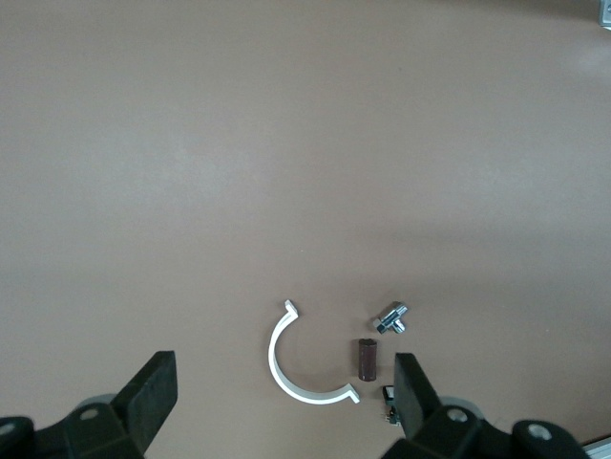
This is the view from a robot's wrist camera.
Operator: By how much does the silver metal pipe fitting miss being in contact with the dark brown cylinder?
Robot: Approximately 1.5 cm
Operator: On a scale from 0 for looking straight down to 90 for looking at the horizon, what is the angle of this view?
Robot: Approximately 5°
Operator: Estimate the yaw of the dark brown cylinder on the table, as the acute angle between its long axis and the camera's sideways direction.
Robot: Approximately 87°
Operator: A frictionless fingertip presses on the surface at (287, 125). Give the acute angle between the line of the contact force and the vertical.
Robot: Approximately 0°
